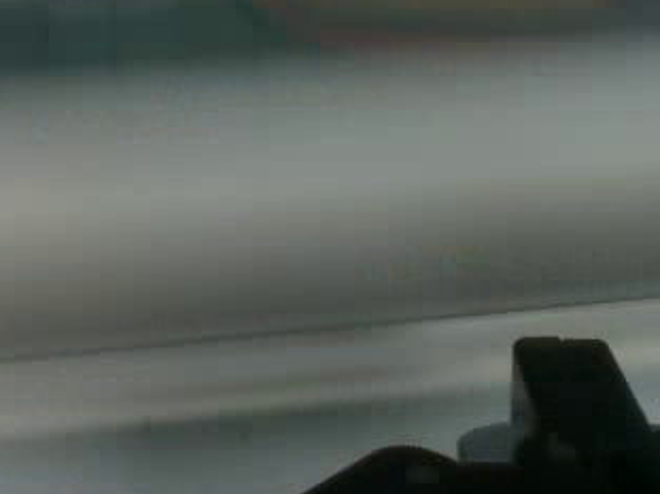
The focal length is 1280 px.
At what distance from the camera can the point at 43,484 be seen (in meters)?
0.379

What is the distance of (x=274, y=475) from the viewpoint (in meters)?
0.375

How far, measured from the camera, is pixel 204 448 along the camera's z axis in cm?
38.2

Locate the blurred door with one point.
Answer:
[315,202]

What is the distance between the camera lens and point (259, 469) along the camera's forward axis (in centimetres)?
37.6
